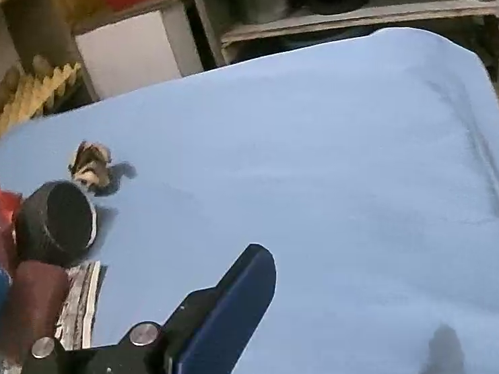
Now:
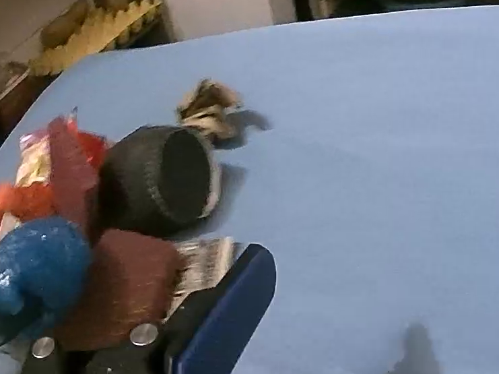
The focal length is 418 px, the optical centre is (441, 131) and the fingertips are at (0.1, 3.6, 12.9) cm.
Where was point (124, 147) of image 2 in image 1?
[30, 200]
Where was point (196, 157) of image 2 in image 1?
[80, 203]
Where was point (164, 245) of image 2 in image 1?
[58, 270]
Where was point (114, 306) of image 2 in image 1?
[26, 316]
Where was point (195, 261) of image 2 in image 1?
[77, 279]
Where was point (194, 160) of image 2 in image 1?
[78, 205]
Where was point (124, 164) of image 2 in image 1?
[27, 212]
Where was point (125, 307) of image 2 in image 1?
[33, 317]
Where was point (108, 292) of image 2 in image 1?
[22, 306]
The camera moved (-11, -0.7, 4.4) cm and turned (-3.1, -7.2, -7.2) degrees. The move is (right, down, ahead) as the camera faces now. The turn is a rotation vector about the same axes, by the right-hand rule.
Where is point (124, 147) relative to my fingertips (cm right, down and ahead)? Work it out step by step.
In image 1: (30, 200)
Lens distortion: too large to triangulate
Estimated depth ≈ 20.3 cm
Right of the camera ≈ -19.6 cm
Down from the camera ≈ 0.9 cm
Offset = (right, down, depth) - fingertips = (-19.6, 0.9, 20.3) - (0.1, 3.6, 12.9) = (-19.7, -2.7, 7.4) cm
Is that point where the fingertips would close? no
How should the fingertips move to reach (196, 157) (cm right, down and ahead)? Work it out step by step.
In image 1: (80, 203)
Lens distortion: too large to triangulate
Estimated depth ≈ 22.1 cm
Right of the camera ≈ -14.8 cm
Down from the camera ≈ 1.5 cm
Offset = (right, down, depth) - fingertips = (-14.8, 1.5, 22.1) - (0.1, 3.6, 12.9) = (-14.9, -2.1, 9.2) cm
Is that point where the fingertips would close? no
